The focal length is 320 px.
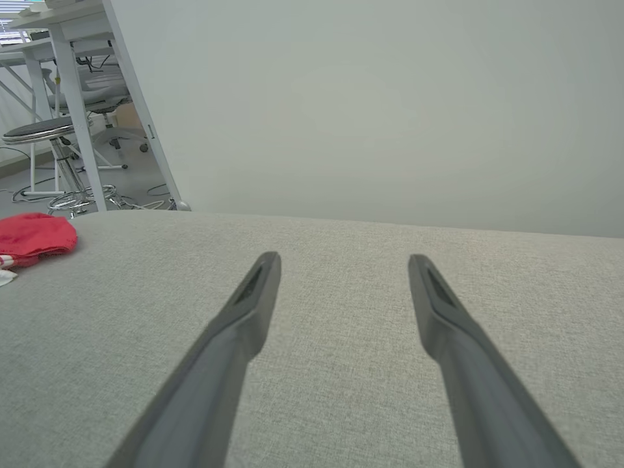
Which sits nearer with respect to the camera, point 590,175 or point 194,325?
point 194,325

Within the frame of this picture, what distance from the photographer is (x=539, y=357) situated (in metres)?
0.23

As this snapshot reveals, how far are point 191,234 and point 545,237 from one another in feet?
1.57

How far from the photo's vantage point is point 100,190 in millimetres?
1277

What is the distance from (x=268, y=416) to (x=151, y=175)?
2219mm

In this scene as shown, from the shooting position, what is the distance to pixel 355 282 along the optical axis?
327 millimetres

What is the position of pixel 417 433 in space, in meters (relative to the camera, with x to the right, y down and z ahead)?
(0.066, 0.125, 0.194)

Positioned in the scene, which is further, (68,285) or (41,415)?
(68,285)

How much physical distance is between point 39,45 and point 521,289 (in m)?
1.99

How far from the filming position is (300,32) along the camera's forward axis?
0.56m

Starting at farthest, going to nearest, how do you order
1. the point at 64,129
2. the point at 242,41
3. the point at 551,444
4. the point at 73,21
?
1. the point at 64,129
2. the point at 73,21
3. the point at 242,41
4. the point at 551,444

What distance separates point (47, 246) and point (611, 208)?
0.87 m

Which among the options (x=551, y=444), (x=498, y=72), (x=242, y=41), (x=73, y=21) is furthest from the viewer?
(x=73, y=21)

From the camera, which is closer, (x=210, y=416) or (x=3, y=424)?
(x=210, y=416)

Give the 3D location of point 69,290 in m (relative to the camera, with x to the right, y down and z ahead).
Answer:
(-0.283, 0.067, 0.383)

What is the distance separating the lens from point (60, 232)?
472 mm

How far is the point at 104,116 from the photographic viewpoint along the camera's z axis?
2696 mm

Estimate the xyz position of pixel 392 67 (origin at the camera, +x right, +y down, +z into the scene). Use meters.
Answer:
(0.137, -0.283, 0.531)

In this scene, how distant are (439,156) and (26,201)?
2.29 metres

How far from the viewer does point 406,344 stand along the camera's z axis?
251mm

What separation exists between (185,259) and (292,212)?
0.40 m

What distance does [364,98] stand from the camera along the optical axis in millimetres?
576

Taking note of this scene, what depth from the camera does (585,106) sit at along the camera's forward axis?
0.44m
